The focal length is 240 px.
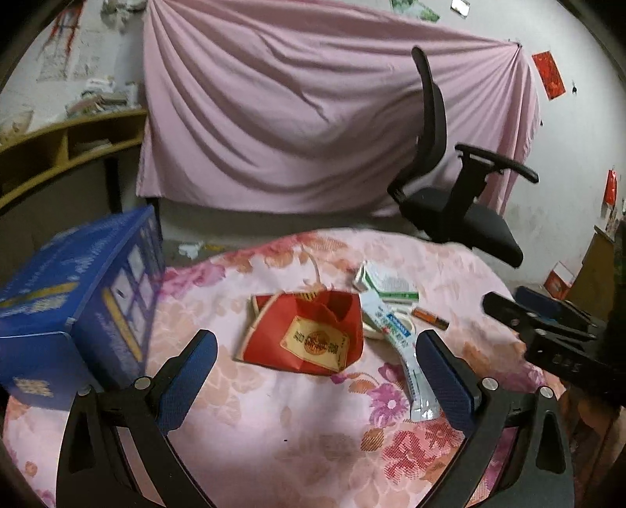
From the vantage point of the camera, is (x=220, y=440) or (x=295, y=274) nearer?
(x=220, y=440)

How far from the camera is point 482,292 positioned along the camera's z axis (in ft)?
0.85

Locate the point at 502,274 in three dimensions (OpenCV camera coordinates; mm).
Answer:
(1393, 76, 1371)

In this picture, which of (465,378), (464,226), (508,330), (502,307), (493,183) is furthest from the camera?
(493,183)

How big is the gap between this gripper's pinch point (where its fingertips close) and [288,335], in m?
0.03

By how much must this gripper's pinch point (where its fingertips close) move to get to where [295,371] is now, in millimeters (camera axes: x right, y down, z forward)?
(-12, 37, 17)

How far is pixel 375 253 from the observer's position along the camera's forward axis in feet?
0.94

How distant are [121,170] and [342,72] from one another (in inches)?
46.23

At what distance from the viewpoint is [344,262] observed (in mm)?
264

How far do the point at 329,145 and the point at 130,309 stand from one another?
925 millimetres

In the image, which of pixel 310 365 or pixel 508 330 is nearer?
pixel 310 365

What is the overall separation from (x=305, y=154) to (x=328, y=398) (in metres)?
0.92

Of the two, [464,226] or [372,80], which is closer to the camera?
[464,226]

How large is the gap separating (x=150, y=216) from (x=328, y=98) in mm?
861

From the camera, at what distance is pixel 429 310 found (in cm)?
23.6

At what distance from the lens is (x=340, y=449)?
10.7cm

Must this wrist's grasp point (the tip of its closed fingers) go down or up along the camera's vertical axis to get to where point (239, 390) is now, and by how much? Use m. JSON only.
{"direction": "down", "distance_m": 0.046}

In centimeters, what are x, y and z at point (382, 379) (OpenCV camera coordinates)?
(4.8, 8.2, 15.2)

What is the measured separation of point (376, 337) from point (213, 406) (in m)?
0.13

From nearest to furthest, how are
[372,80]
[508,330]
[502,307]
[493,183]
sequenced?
[502,307]
[508,330]
[372,80]
[493,183]

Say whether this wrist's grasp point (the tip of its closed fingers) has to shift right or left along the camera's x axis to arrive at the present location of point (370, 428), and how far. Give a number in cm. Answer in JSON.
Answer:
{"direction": "right", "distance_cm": 3.5}

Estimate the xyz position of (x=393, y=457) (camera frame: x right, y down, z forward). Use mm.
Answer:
(47, 115, 102)

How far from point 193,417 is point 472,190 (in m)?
0.64

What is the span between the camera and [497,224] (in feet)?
2.08

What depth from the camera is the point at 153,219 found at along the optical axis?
7.93 inches

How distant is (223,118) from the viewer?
0.78 meters

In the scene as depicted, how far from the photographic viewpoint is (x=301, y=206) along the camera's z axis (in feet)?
3.31
